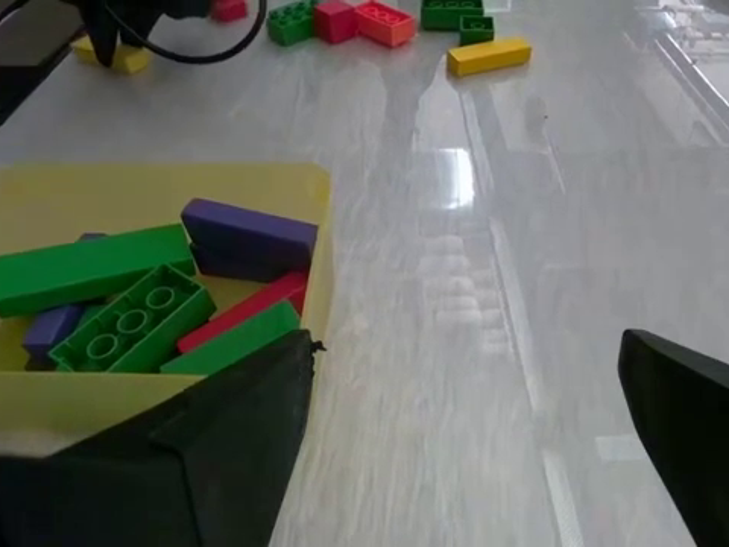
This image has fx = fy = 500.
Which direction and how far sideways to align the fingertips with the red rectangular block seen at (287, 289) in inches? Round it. left: 3
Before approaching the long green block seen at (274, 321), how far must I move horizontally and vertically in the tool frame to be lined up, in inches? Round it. left: 3; down: 2
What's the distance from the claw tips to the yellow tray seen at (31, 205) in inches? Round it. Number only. 11
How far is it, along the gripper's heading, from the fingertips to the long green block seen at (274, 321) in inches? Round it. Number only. 5
